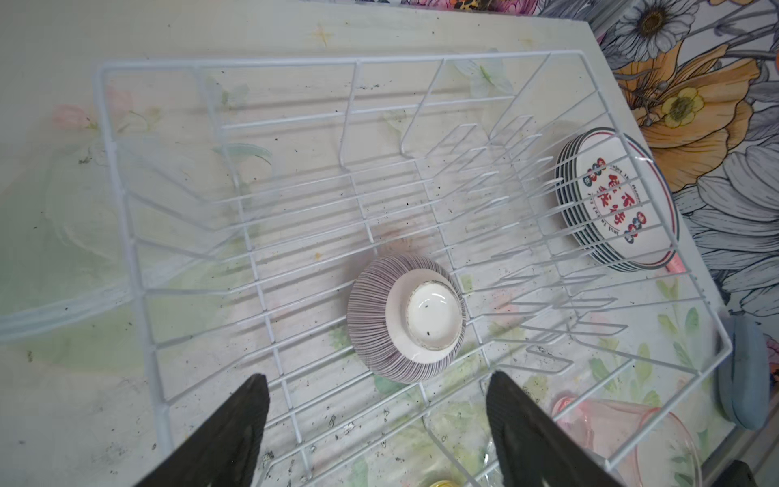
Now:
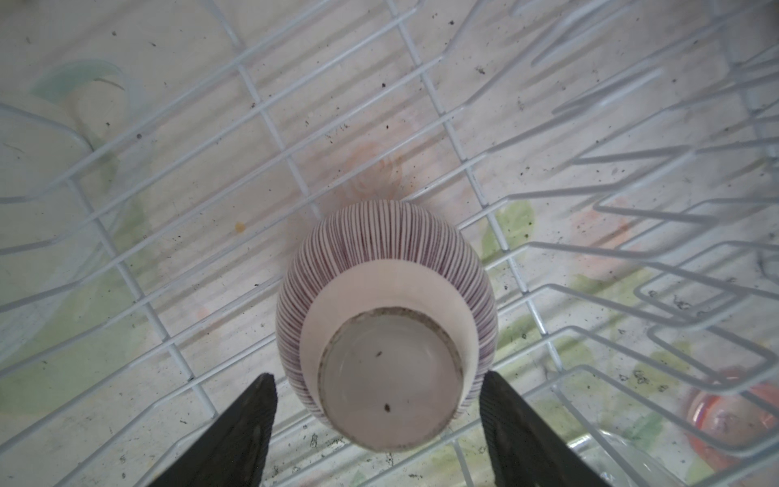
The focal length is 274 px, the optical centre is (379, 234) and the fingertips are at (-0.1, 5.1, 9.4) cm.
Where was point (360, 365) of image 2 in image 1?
[419, 310]
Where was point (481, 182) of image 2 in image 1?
[453, 259]
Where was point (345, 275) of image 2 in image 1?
[412, 271]
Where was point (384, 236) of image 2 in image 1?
[424, 262]
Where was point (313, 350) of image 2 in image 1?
[404, 294]
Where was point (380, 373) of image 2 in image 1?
[428, 314]
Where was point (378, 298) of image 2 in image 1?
[432, 277]
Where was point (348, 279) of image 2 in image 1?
[415, 271]
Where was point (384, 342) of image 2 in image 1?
[430, 300]
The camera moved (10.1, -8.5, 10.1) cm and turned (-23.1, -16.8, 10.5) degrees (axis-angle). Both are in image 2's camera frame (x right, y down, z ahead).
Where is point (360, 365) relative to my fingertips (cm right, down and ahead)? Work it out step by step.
Match in image 1: (419, 310)
Lens distortion: small
Corrected for the turn = (419, 310) rotated by (23.1, 16.8, -10.5) degrees = (510, 182)
Parallax in y = 182 - 365 = -183 px
Pixels from centre = 182 - 234 = -52 px
Depth = (focal length * move down - pixels from centre * move ahead) / parallax = (274 * (-8.5) - (-52) * 10.1) / (-183) = (-2329 - (-525.2)) / (-183) = -1803.8 / (-183) = 9.9 cm
Right of the camera ≈ -0.7 cm
Down from the camera ≈ 4.4 cm
From the fingertips = (right, down, depth) - fingertips = (-0.7, 4.4, 9.9) - (-0.1, 5.1, 9.4) = (-0.6, -0.7, 0.5) cm
Between the fingers? maybe
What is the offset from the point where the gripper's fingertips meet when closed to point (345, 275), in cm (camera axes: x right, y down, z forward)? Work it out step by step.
Match in image 1: (412, 271)
Lens distortion: small
Corrected for the turn = (412, 271) rotated by (23.1, 16.8, -10.5) degrees = (499, 141)
Parallax in x = 499 - 345 = 154 px
Pixels from centre = 499 - 379 = 120 px
Depth = (focal length * move right - pixels from centre * move ahead) / parallax = (274 * 10.1 - 120 * 10.1) / 154 = (2767.4 - 1212) / 154 = 1555.4 / 154 = 10.1 cm
Right of the camera = (x - centre x) * depth / focal length = (345 - 379) * 10.1 / 274 = -1.3 cm
Down from the camera = (y - centre y) * depth / focal length = (275 - 234) * 10.1 / 274 = 1.5 cm
From the fingertips = (right, down, depth) - fingertips = (-1.3, 1.5, 10.1) - (-0.1, 5.1, 9.4) = (-1.2, -3.6, 0.7) cm
Between the fingers? no
